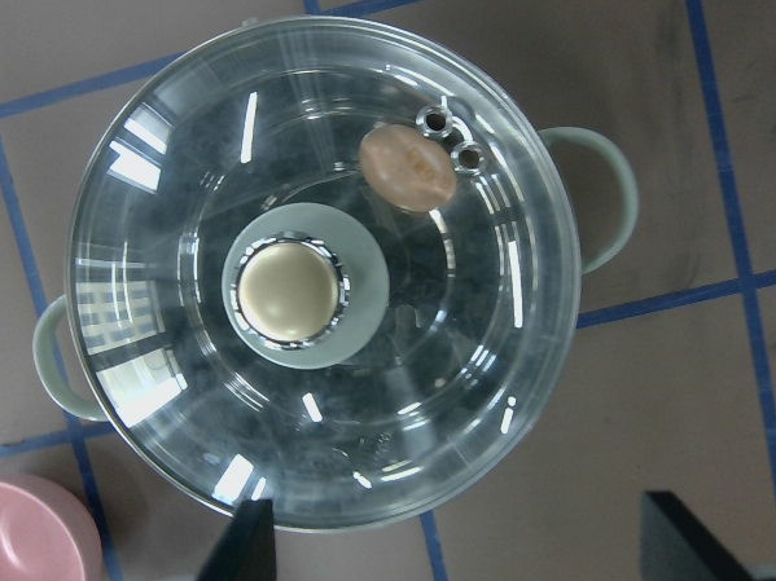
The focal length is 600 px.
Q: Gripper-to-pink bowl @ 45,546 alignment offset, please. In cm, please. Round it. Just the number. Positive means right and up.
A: [-27, -15]
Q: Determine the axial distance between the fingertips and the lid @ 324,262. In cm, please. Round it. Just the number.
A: 6
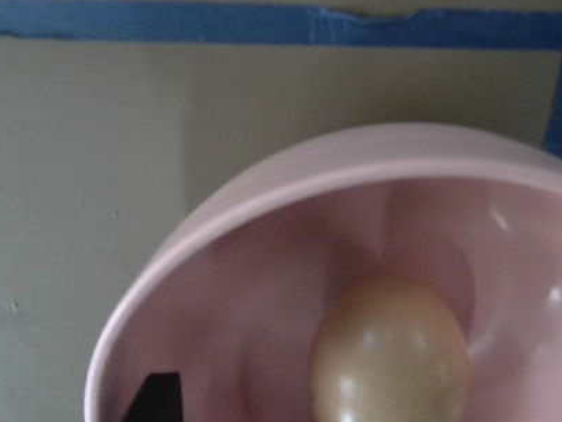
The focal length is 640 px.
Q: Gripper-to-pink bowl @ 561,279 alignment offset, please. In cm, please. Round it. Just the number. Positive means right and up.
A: [+5, +3]
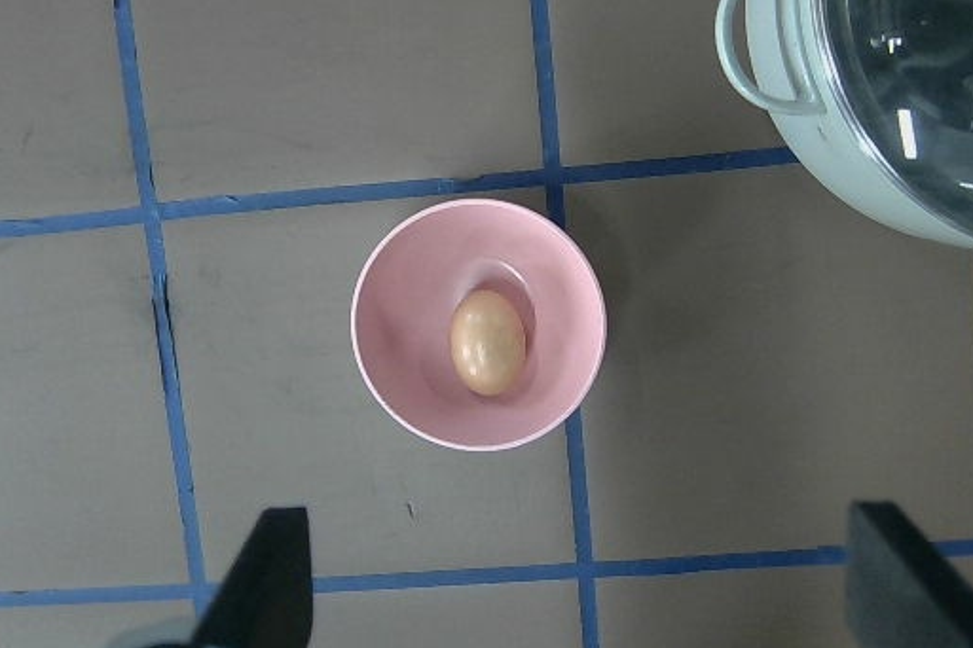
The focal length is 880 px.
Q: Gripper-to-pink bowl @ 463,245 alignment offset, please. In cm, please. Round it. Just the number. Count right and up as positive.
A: [-4, +0]
